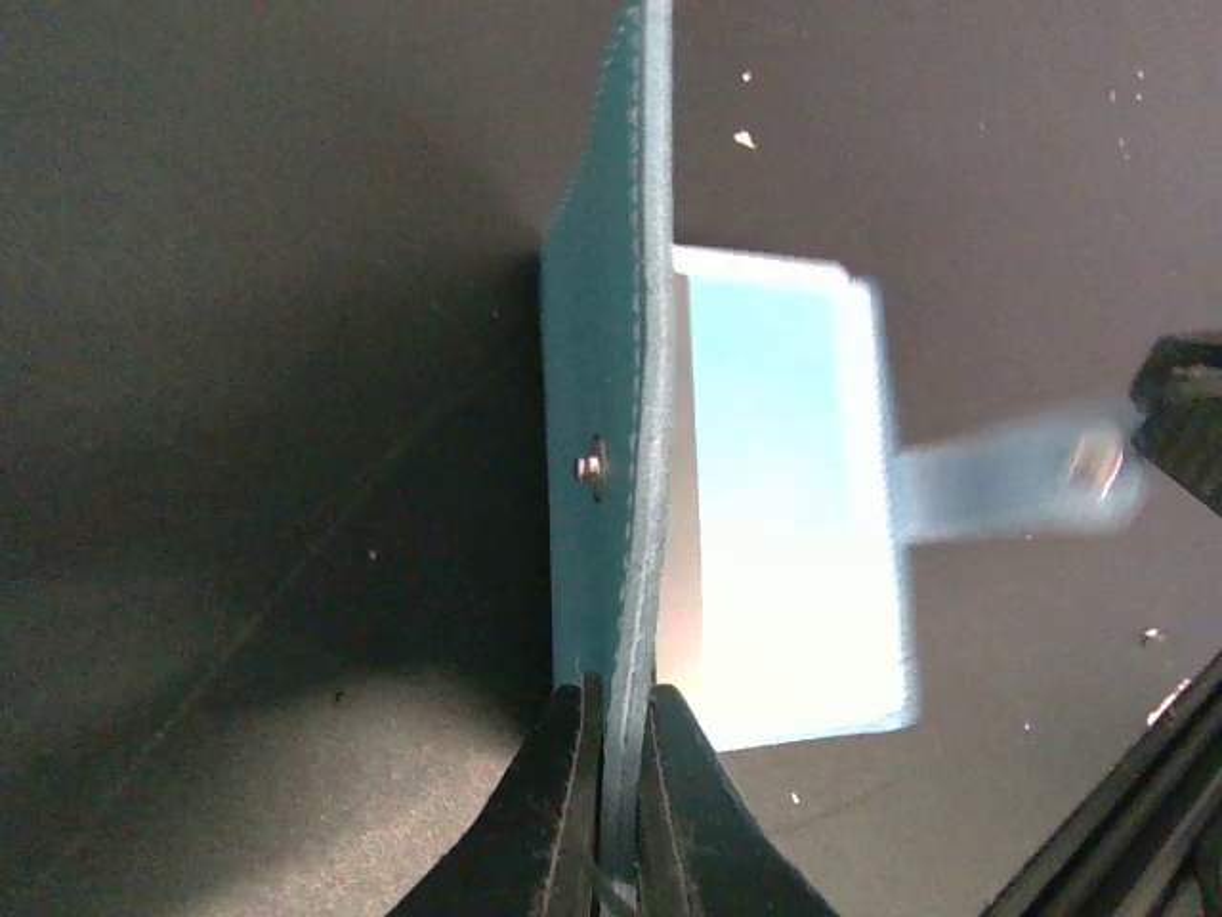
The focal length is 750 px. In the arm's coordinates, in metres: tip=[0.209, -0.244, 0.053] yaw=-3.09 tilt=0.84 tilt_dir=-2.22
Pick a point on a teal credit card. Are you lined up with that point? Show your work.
Teal credit card: pixel (783, 619)
Where the gripper would land if it went straight down: (468, 684)
Gap right in the image: about 0.052 m
Gap up in the image: about 0.011 m
Image right, in the arm's axes = (cos(yaw), sin(yaw)) = (cos(-3.09), sin(-3.09)) = (-0.999, -0.052)
Image up, in the arm's axes = (-sin(yaw), cos(yaw)) = (0.052, -0.999)
Move = gap right * image right + gap up * image up = 0.052 * (-0.999, -0.052) + 0.011 * (0.052, -0.999) = (-0.051, -0.014) m
Target = tip + move = (0.209, -0.244) + (-0.051, -0.014) = (0.158, -0.258) m
Length of the move = sqrt((-0.051)^2 + (-0.014)^2) = 0.053 m
Lined up (within 0.02 m)? 0.053 >= 0.02, so no
